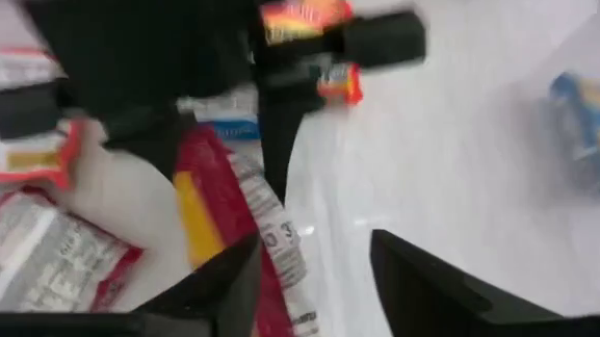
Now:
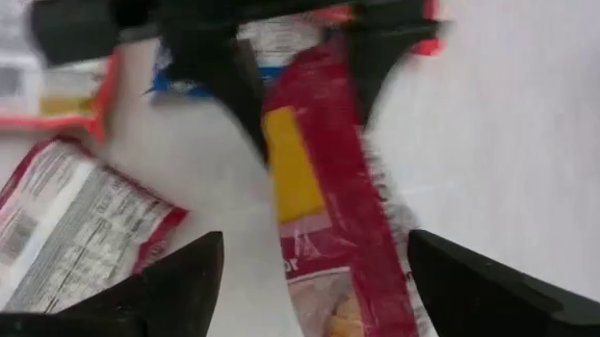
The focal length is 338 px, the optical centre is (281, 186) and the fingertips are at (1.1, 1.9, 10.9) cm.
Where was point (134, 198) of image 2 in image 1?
[94, 239]
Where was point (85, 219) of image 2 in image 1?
[49, 261]
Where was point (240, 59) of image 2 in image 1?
[174, 128]
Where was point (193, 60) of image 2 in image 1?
[125, 135]
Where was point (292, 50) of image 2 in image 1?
[241, 107]
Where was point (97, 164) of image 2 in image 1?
[60, 211]
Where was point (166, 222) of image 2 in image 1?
[124, 259]
